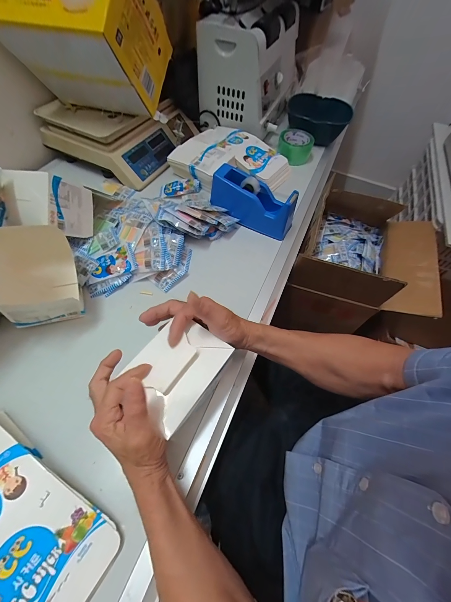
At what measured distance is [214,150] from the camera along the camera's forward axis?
65.0cm

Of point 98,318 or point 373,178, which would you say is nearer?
point 98,318

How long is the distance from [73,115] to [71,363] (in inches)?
25.30

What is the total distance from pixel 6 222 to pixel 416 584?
755mm

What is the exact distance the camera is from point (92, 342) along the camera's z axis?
43.2 centimetres

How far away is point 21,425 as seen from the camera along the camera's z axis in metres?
0.359

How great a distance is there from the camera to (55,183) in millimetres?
443

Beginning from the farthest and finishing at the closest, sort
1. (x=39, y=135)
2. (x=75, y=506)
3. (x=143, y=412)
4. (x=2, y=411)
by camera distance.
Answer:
(x=39, y=135) → (x=2, y=411) → (x=75, y=506) → (x=143, y=412)

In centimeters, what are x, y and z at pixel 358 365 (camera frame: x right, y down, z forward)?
(18.4, 8.9, 33.7)

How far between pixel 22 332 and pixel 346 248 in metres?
0.842

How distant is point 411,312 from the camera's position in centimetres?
62.1

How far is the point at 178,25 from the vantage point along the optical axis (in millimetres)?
617

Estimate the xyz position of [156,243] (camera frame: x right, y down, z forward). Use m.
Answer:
(-0.140, -0.116, 0.489)

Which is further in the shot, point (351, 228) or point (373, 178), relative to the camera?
point (373, 178)

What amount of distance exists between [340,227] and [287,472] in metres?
0.776

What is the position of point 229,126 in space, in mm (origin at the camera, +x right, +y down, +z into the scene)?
(12, -565, 786)

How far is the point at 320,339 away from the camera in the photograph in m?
0.362

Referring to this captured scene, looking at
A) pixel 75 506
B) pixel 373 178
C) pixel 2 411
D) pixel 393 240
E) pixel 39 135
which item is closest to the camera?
pixel 75 506

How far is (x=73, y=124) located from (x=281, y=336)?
72.0cm

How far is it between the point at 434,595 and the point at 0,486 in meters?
0.418

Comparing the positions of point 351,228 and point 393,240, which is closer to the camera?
point 393,240

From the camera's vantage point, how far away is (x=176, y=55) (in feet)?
2.222

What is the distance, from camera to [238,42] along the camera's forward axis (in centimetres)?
60.0
